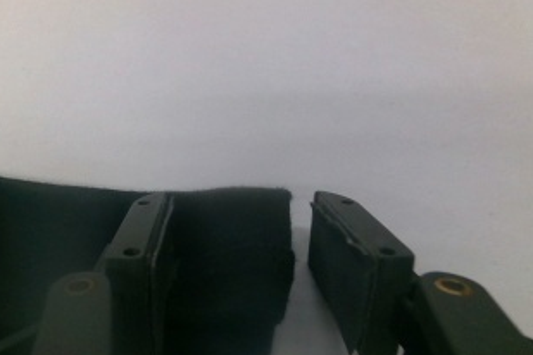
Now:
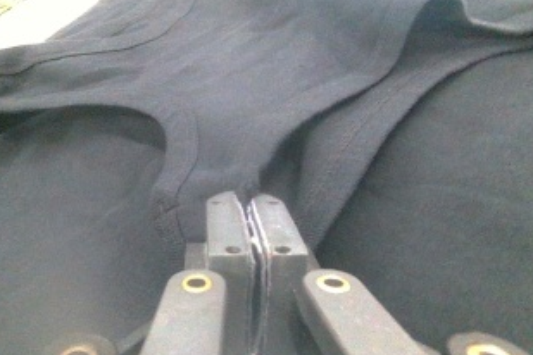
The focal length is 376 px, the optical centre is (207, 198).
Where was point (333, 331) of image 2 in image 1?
on the gripper
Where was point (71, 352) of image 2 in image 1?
on the gripper
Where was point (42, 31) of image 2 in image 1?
out of view
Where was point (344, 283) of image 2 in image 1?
on the gripper
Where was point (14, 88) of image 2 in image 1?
out of view
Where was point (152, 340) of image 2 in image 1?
on the gripper
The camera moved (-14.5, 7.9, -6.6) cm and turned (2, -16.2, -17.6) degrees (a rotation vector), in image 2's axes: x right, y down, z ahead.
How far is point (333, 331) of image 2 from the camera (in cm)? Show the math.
In image 1: it moves with the camera, so can't triangulate
Estimated depth ≈ 5.8 cm
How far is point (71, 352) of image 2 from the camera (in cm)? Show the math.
In image 1: it moves with the camera, so can't triangulate
Estimated depth ≈ 5.7 cm
